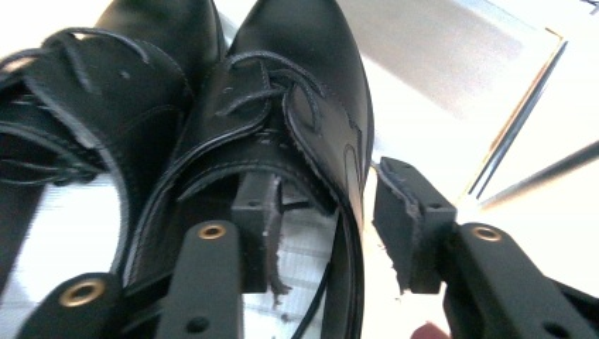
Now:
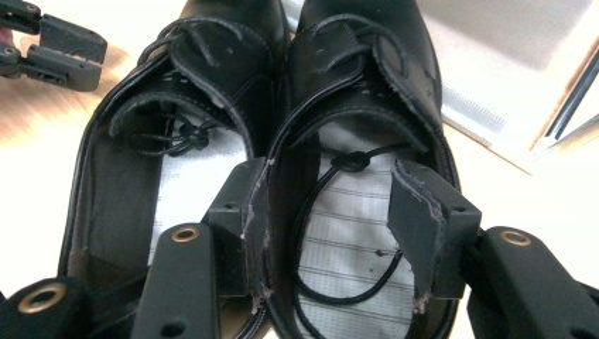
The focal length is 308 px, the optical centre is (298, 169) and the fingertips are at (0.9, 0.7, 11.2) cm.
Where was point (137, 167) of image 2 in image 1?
[5, 195]
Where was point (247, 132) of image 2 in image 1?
[124, 179]
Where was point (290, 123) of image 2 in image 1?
[172, 176]
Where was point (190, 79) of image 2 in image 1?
[48, 109]
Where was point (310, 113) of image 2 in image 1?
[197, 166]
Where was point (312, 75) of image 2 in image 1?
[213, 117]
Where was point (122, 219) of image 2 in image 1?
out of view
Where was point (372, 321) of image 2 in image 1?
out of view
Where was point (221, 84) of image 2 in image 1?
[95, 117]
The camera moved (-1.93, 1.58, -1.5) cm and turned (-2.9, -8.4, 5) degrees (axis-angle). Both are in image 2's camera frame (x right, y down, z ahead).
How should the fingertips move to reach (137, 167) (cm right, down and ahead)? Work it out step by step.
Same point in image 1: (5, 195)
Lens distortion: small
With the camera's turn undone = (5, 195) rotated by (2.9, 8.4, -5) degrees = (84, 198)
Parallax in x = 84 - 137 = -53 px
Pixels from centre = 84 - 298 = -214 px
Depth = (focal length · move right - pixels from centre · move ahead) / parallax = (308 · (-1.93) - (-214) · (-1.5)) / (-53) = (-594.44 - 321) / (-53) = -915.44 / (-53) = 17.3 cm
Right of the camera = (x - centre x) · depth / focal length = (137 - 298) · 17.3 / 308 = -9.0 cm
Down from the camera = (y - centre y) · depth / focal length = (167 - 169) · 17.3 / 308 = -0.1 cm
From the fingertips = (right, down, depth) - fingertips = (-9.0, -0.1, 17.3) - (0.9, 0.7, 11.2) = (-9.9, -0.8, 6.1) cm
Between the fingers? no
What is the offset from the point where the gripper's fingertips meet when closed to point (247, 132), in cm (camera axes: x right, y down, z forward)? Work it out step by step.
Same point in image 1: (124, 179)
Lens distortion: small
With the camera's turn undone = (124, 179) rotated by (2.9, 8.4, -5) degrees = (180, 175)
Parallax in x = 180 - 247 = -67 px
Pixels from centre = 180 - 298 = -118 px
Depth = (focal length · move right - pixels from centre · move ahead) / parallax = (308 · (-1.93) - (-118) · (-1.5)) / (-67) = (-594.44 - 177) / (-67) = -771.44 / (-67) = 11.5 cm
Right of the camera = (x - centre x) · depth / focal length = (247 - 298) · 11.5 / 308 = -1.9 cm
Down from the camera = (y - centre y) · depth / focal length = (132 - 169) · 11.5 / 308 = -1.4 cm
From the fingertips = (right, down, depth) - fingertips = (-1.9, -1.4, 11.5) - (0.9, 0.7, 11.2) = (-2.8, -2.1, 0.3) cm
Between the fingers? no
